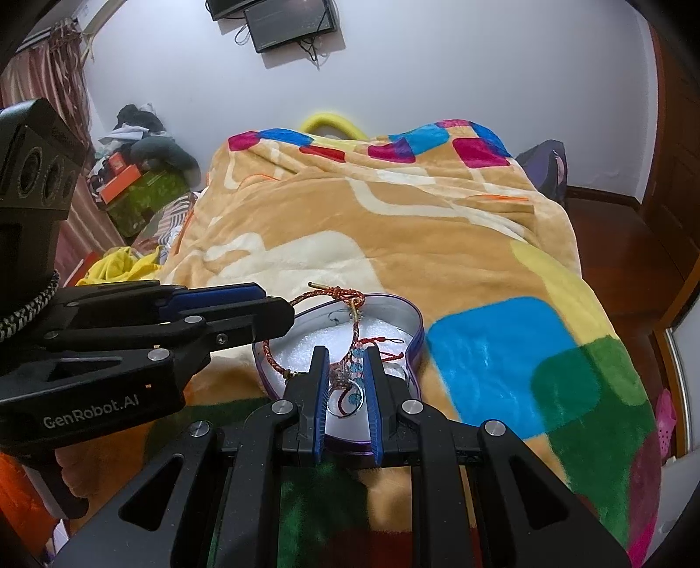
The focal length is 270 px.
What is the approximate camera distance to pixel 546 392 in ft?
0.380

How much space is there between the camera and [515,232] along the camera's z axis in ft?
0.910

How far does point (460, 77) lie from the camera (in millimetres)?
862

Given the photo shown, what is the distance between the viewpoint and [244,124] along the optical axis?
1.230 meters

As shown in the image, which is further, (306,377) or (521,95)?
(521,95)

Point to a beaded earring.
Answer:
(350,380)

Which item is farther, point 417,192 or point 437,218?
point 417,192

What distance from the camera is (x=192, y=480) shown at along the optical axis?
4.4 cm

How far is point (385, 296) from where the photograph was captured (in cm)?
17.0

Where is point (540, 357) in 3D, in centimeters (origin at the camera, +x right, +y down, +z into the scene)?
(12.7, 4.4, 13.3)

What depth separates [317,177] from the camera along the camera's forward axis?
0.332m

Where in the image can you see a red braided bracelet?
(337,292)

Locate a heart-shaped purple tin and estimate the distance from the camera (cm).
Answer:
(416,323), 15.1 cm

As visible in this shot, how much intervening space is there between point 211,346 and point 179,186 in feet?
6.105

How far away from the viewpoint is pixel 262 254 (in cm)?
27.5

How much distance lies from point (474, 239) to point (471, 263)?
0.129 ft

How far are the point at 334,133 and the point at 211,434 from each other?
1.403 meters

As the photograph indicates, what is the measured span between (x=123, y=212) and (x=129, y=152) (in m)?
0.379

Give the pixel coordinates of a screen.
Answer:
[288, 22]

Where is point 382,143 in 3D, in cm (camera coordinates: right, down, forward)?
(10.8, -38.0, 63.1)

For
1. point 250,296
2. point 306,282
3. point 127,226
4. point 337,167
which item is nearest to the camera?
point 250,296
